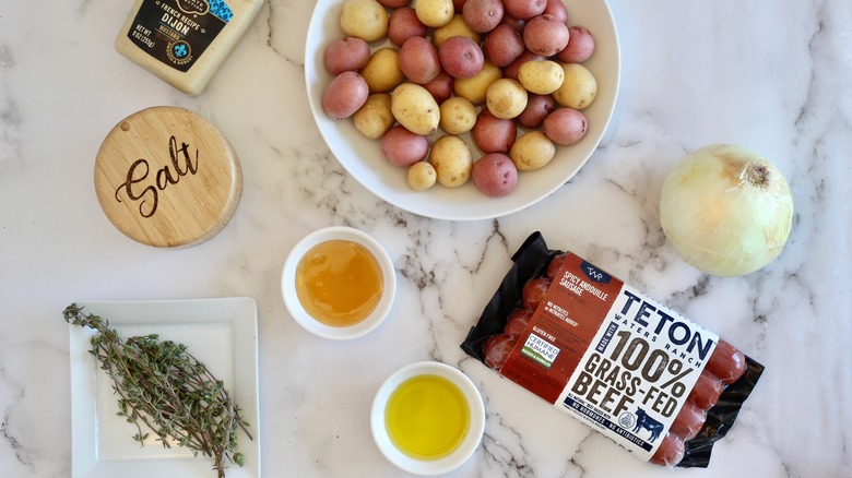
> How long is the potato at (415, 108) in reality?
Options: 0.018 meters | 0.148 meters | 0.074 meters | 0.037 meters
0.037 meters
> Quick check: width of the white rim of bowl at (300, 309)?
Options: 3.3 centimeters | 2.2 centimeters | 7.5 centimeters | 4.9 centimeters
7.5 centimeters
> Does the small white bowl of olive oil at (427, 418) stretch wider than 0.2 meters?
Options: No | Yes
No
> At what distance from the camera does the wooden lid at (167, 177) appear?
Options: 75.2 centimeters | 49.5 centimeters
75.2 centimeters
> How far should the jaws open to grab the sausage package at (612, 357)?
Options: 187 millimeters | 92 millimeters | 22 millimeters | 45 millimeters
92 millimeters
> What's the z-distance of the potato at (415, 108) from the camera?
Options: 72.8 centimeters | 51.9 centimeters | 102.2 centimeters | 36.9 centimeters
72.8 centimeters
